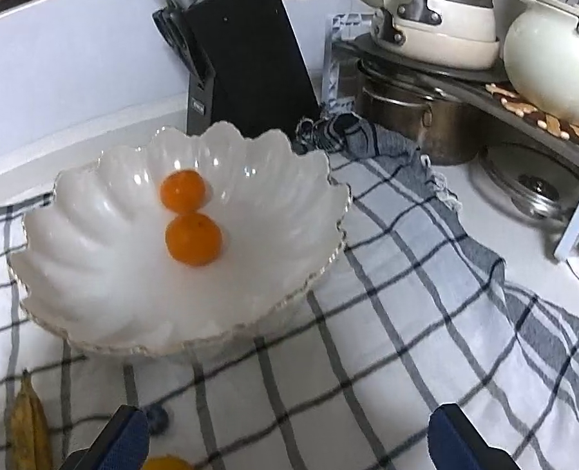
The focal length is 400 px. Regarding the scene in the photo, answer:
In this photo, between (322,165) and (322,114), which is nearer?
(322,165)

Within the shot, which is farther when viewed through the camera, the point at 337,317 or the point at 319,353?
the point at 337,317

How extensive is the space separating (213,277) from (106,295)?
0.095 meters

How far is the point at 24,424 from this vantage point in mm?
201

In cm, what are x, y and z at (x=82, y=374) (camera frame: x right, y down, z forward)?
(-15.9, 10.1, 26.1)

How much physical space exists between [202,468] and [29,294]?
0.177 m

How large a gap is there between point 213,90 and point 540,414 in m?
0.444

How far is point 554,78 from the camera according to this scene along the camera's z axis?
32.4 centimetres

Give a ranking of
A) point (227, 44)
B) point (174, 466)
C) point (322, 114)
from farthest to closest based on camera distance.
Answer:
1. point (322, 114)
2. point (227, 44)
3. point (174, 466)

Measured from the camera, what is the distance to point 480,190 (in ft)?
1.533

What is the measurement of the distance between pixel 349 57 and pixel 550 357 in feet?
1.514

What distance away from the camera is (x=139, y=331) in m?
0.285

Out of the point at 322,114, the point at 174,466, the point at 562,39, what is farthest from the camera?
the point at 322,114

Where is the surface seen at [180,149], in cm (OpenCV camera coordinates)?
(-11.6, -9.5, 41.1)

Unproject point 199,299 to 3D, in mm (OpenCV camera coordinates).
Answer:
(-72, 50, 311)

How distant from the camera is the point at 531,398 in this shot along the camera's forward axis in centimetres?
24.3

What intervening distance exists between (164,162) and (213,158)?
0.052 metres

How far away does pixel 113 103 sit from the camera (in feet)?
1.597

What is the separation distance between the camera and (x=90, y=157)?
0.495 metres

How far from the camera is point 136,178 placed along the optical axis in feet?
1.306

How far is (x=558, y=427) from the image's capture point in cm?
22.0

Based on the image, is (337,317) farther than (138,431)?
Yes

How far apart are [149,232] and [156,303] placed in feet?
0.310
